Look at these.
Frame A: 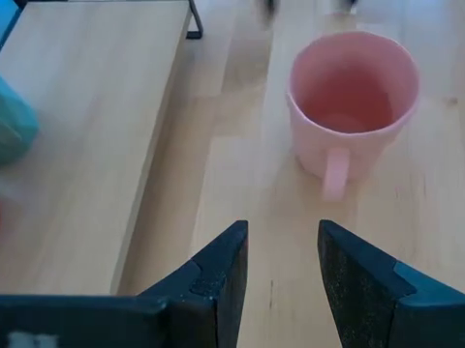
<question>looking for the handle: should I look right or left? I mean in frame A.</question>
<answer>Right.</answer>
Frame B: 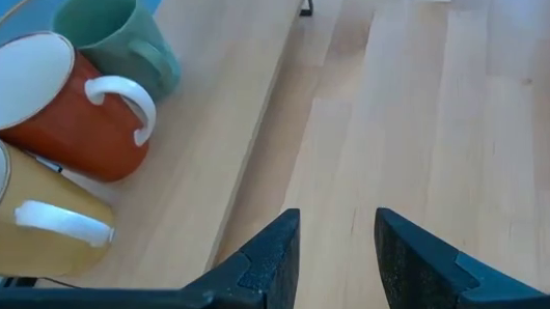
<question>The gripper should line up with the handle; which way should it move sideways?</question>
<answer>Left.</answer>
